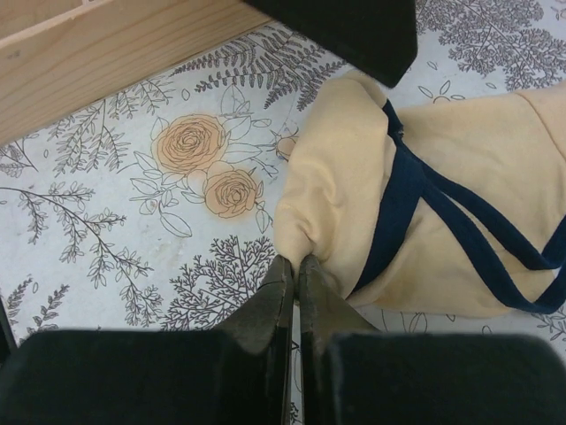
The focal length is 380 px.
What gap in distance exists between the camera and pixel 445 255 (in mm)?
134

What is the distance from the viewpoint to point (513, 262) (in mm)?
138

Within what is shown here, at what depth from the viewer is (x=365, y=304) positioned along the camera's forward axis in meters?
0.15

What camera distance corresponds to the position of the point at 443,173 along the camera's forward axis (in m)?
0.16

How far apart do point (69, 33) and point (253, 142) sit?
0.10 meters

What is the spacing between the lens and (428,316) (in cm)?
14.9

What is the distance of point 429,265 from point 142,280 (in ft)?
0.40

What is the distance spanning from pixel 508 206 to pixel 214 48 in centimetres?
18.8

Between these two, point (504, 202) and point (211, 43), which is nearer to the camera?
point (504, 202)

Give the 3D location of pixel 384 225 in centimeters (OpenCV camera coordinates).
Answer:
(3.6, 0.5, 13.5)

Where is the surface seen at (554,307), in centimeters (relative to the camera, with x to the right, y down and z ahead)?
(10.4, 3.6, 14.0)

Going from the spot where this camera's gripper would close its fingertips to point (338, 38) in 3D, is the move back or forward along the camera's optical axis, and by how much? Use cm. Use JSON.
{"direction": "back", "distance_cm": 5.2}

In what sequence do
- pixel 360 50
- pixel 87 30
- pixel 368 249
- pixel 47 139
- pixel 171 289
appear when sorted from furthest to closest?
pixel 47 139, pixel 87 30, pixel 171 289, pixel 368 249, pixel 360 50

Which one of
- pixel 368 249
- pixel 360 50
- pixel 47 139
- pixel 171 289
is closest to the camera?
pixel 360 50

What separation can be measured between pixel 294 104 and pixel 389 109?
65 millimetres

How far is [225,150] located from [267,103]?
0.04 metres

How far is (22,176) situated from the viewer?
0.21 m

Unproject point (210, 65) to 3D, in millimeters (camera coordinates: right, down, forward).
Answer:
(-43, -88, 232)

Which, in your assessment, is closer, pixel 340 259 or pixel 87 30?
pixel 340 259

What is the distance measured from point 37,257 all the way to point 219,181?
0.10 m

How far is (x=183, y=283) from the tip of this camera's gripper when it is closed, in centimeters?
5.5

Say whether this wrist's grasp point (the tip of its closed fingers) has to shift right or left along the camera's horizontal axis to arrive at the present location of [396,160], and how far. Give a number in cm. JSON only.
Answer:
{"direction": "right", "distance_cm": 3.6}

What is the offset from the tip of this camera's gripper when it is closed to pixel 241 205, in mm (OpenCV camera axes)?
(-25, -23, 36)

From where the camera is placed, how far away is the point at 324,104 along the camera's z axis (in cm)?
14.3

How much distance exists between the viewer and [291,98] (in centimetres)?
21.1

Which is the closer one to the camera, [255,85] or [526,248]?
[526,248]

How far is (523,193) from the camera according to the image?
147mm
